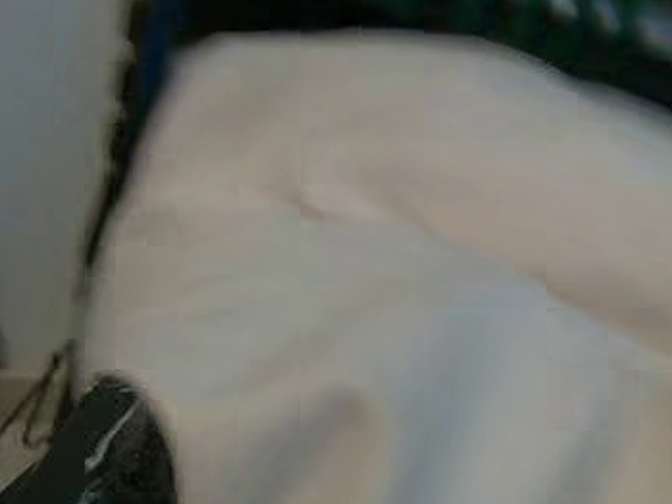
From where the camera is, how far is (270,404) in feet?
0.303

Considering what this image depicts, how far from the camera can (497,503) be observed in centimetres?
8.2

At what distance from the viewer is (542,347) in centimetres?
10.2

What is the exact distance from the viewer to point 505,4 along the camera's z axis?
1.427 feet

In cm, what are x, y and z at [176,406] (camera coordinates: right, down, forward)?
(-1.9, 1.9, 9.5)

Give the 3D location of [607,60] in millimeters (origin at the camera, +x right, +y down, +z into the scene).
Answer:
(165, -117, 463)

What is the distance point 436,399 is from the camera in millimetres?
91

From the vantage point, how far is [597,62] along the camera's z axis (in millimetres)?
466

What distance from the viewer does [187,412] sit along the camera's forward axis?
9.4 cm

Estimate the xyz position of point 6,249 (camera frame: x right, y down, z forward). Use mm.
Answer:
(-327, -2, 824)

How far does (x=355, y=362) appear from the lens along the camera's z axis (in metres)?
0.094

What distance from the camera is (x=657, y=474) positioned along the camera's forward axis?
90 millimetres
